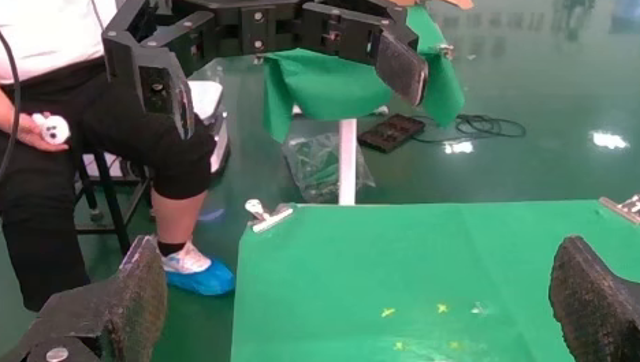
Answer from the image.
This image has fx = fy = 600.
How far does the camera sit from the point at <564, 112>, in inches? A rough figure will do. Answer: About 112 inches
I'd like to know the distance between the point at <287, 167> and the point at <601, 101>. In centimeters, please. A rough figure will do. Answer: About 162 centimeters
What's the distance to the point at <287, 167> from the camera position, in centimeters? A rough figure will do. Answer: About 242 centimeters
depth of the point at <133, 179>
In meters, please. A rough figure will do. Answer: About 2.16 meters
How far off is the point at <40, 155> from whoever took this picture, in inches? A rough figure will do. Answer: About 47 inches
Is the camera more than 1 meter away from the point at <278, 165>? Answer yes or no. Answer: Yes
